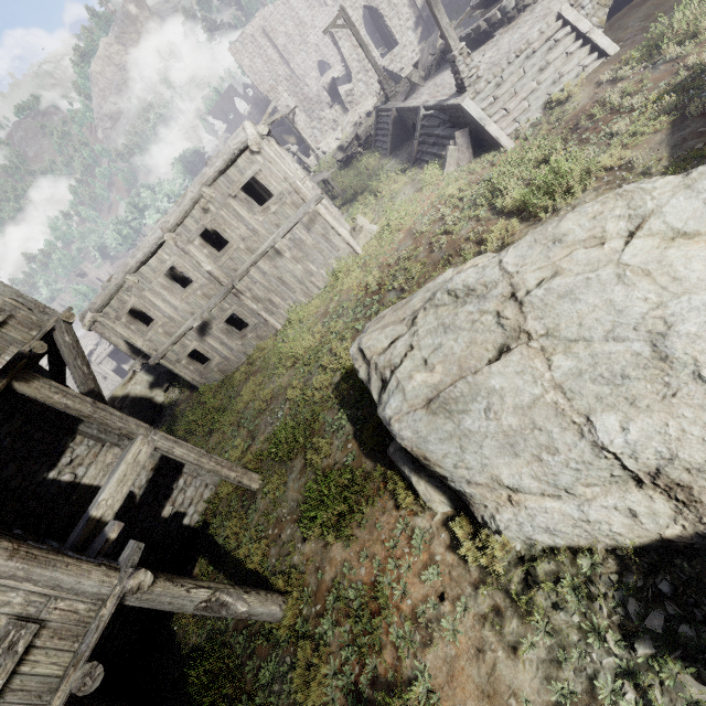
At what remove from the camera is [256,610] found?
594 cm

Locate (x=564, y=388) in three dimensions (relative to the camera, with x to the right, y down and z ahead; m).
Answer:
(2.49, 0.42, 4.17)

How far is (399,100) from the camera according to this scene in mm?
18891

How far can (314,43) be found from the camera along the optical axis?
150 feet

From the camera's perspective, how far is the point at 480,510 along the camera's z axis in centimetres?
489

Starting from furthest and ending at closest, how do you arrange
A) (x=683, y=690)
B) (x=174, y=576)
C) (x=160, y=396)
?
(x=160, y=396), (x=174, y=576), (x=683, y=690)

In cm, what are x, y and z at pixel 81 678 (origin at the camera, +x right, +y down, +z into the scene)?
(-324, 389, 421)

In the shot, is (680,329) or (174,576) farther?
(174,576)

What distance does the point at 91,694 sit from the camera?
7.05 meters

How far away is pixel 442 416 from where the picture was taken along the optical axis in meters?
4.95

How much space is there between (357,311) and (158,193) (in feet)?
287

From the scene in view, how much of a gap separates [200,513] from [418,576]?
747cm

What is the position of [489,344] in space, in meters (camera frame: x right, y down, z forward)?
(1.90, -0.12, 4.92)

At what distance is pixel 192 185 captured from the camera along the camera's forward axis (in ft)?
38.9

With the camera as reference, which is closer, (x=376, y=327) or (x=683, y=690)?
(x=683, y=690)

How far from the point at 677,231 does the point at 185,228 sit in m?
13.2

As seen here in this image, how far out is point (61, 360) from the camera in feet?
31.8

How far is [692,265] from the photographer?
3.67m

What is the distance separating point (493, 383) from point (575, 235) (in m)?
2.11

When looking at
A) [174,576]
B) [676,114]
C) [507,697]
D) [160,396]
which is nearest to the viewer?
[507,697]

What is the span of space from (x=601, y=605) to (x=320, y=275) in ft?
41.2

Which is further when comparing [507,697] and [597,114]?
[597,114]

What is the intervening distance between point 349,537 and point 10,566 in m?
4.71
